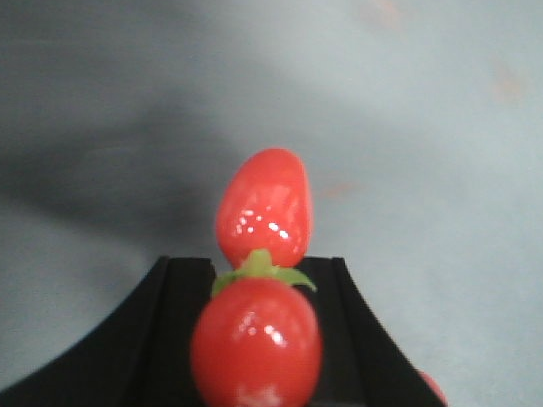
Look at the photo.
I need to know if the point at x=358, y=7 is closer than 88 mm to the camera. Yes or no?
no
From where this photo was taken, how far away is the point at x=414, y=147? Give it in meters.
0.190 m
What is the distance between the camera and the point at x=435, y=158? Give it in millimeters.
192 mm
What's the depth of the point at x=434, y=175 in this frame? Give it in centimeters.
19.4 cm
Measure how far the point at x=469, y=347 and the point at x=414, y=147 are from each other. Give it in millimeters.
86 mm
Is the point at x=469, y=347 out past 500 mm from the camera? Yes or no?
no
